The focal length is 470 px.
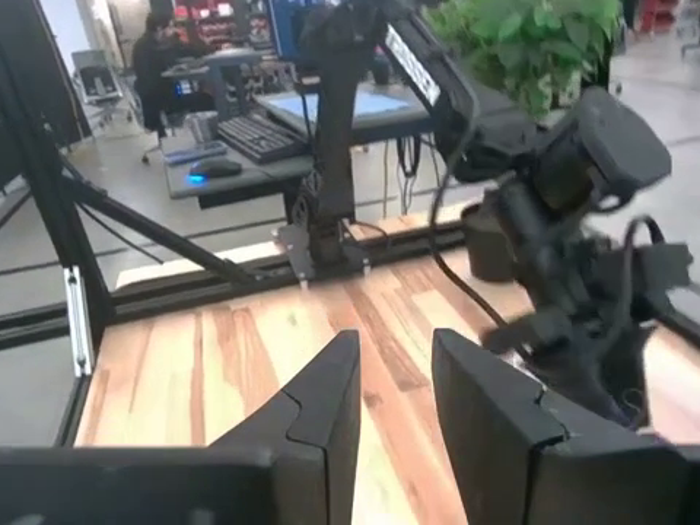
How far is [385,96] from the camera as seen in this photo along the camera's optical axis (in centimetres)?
135.0

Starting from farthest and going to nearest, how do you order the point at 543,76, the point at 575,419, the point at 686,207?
1. the point at 686,207
2. the point at 543,76
3. the point at 575,419

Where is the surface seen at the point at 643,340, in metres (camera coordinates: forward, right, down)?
(0.352, 0.221, 0.059)

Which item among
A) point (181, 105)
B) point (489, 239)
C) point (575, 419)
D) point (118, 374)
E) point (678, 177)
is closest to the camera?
point (575, 419)

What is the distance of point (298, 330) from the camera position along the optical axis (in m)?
0.672

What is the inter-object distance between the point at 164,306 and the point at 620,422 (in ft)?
2.060

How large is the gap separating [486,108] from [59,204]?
1.801ft

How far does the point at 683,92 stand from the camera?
16.864ft

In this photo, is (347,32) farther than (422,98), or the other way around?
(347,32)

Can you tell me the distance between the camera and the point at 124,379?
1.995 feet

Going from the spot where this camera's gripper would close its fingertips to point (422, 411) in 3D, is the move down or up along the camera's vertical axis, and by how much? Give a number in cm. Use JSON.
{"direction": "down", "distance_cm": 14.5}

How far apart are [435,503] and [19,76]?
65.9 cm

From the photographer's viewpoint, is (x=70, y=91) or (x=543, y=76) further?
(x=70, y=91)

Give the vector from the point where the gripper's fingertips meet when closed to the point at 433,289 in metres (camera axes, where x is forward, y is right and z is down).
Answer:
(0.625, 0.119, 0.023)

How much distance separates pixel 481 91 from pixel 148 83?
159.09 inches

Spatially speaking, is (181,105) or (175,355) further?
(181,105)

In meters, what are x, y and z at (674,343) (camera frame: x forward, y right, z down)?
(0.579, 0.402, 0.100)

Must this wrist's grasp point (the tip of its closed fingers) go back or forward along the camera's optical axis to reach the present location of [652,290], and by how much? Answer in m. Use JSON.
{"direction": "forward", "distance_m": 0.213}

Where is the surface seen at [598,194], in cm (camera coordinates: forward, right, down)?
(31.8, 16.8, -4.6)

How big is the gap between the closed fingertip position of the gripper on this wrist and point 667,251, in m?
0.295

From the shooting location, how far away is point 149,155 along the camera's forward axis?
4921 mm

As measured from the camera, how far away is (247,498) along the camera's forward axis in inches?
1.40

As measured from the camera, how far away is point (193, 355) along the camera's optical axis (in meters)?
0.642

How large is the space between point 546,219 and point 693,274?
95.47 inches

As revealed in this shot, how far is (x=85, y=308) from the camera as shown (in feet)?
2.155

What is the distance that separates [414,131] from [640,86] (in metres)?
5.358

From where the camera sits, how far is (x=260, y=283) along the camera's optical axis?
0.763m
